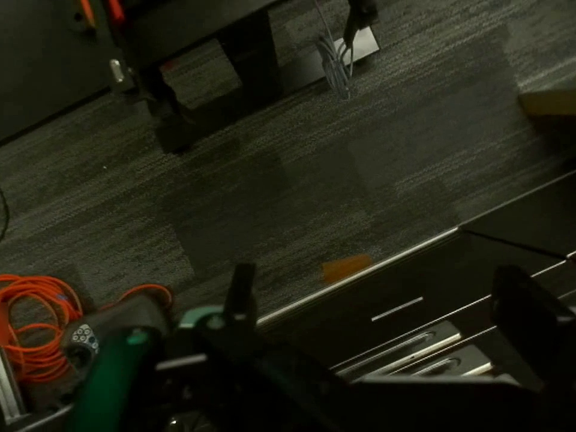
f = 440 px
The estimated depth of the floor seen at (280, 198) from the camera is 123.4 cm.
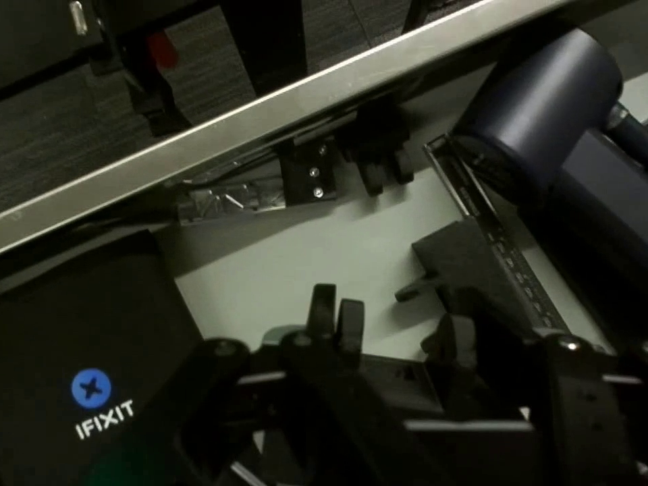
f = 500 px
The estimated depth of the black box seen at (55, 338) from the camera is 26.6 cm.
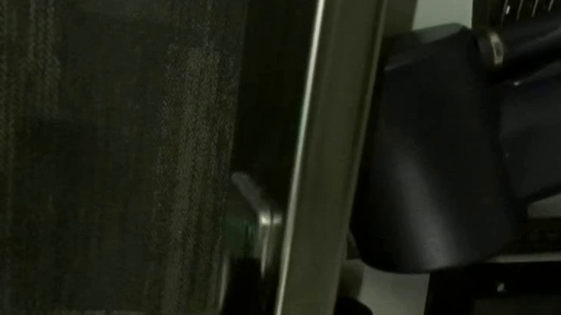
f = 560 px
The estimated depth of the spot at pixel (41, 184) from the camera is 99.5 cm.
